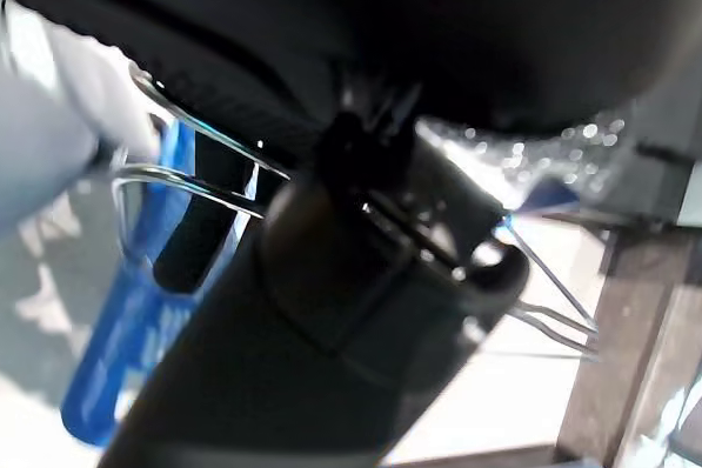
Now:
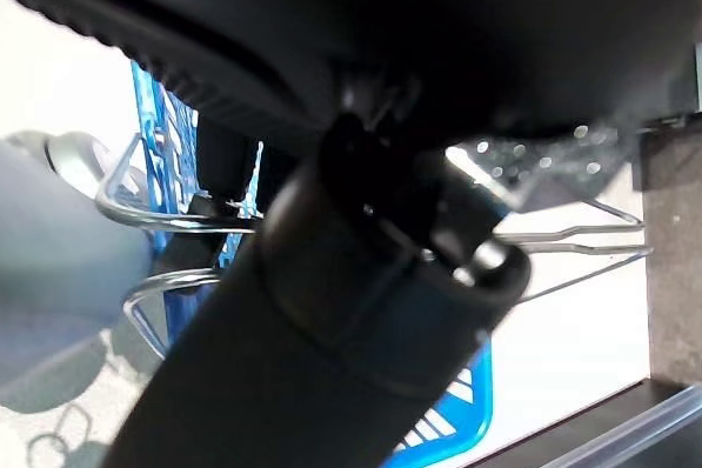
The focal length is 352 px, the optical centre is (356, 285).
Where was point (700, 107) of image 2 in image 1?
[678, 220]
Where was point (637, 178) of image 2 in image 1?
[606, 264]
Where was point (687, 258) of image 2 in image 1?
[622, 348]
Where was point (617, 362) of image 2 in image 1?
[532, 420]
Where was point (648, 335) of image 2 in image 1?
[567, 406]
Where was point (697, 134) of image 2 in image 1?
[668, 244]
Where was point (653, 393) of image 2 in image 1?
[552, 457]
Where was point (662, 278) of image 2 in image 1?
[596, 360]
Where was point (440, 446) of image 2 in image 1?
hidden
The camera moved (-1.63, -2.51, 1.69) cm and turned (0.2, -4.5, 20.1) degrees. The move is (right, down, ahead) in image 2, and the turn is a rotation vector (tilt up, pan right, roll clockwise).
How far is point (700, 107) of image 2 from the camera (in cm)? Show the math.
Same point in image 1: (678, 220)
Lens distortion: too large to triangulate
Depth ≈ 60.1 cm
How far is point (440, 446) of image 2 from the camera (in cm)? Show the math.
Same point in image 1: hidden, so can't triangulate
Depth ≈ 30.9 cm
